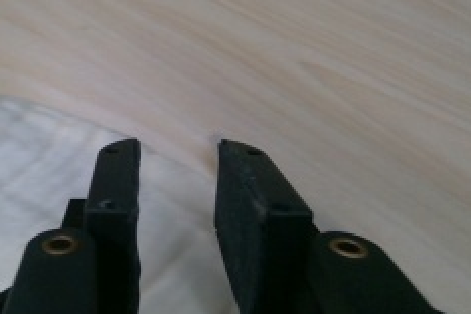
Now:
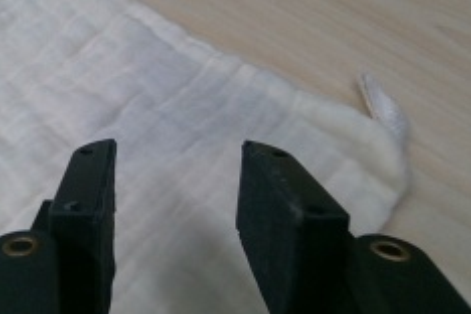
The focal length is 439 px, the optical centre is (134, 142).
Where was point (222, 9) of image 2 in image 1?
[86, 56]
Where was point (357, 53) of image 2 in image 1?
[219, 99]
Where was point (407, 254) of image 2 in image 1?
on the gripper
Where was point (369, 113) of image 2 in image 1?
hidden
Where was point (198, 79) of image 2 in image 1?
[54, 141]
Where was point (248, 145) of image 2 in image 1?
on the gripper
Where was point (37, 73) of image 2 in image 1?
out of view
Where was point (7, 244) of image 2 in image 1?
on the gripper
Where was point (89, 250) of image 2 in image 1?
on the gripper
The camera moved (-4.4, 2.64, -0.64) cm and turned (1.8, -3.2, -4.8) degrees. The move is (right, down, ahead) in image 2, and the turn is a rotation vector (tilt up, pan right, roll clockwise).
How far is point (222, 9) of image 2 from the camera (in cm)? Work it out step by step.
Same point in image 1: (86, 56)
Lens distortion: small
Without the rotation = (86, 56) rotated by (-1.8, 3.2, 4.8) degrees = (118, 68)
Parallax in x = 118 - 222 = -104 px
Pixels from centre = 118 - 134 = -16 px
Depth = (focal length * move right - pixels from centre * move ahead) / parallax = (439 * (-4.4) - (-16) * (-0.64)) / (-104) = (-1931.6 - 10.24) / (-104) = -1941.84 / (-104) = 18.7 cm
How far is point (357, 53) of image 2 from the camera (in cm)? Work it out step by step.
Same point in image 1: (219, 99)
Lens distortion: small
Without the rotation = (219, 99) rotated by (-1.8, 3.2, 4.8) degrees = (247, 121)
Parallax in x = 247 - 357 = -110 px
Pixels from centre = 247 - 134 = 113 px
Depth = (focal length * move right - pixels from centre * move ahead) / parallax = (439 * (-4.4) - 113 * (-0.64)) / (-110) = (-1931.6 - (-72.32)) / (-110) = -1859.28 / (-110) = 16.9 cm
